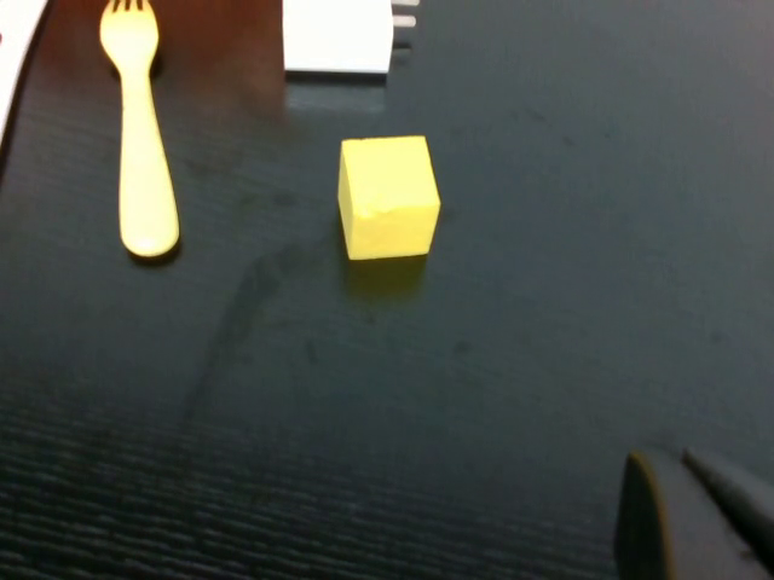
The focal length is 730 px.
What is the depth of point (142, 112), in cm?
33.3
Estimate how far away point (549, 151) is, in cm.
36.3
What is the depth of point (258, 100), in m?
0.355
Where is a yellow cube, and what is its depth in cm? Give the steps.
Position in the image: (387, 195)
Opposite edges: (385, 138), (392, 257)
Size in pixels = √((392 - 385)² + (257 - 138)²) = 119 px
Physical size ≈ 5.0 cm
Distance from the camera = focal length · physical size / size in pixels = 730 · 5.0 / 119 = 30.7 cm
